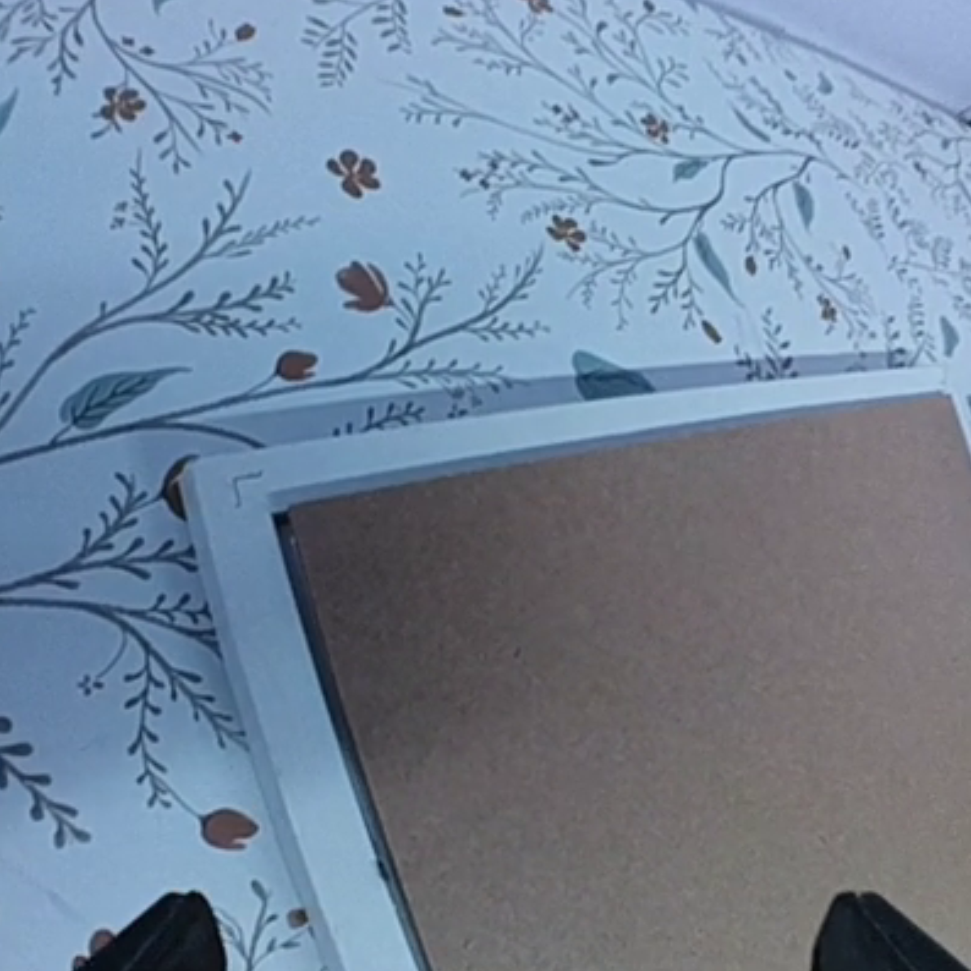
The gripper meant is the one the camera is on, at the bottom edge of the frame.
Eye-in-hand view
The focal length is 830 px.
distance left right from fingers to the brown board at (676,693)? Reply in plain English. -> The horizontal offset in the image from the tool tip to the brown board at (676,693) is 41 mm to the right.
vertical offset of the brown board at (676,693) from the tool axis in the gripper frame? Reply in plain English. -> The TCP, moving up or down in the end effector's frame to center on the brown board at (676,693), needs to go 45 mm down.
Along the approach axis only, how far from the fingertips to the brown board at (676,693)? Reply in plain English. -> The remaining forward travel before the fingers are even with the brown board at (676,693) is 112 mm.
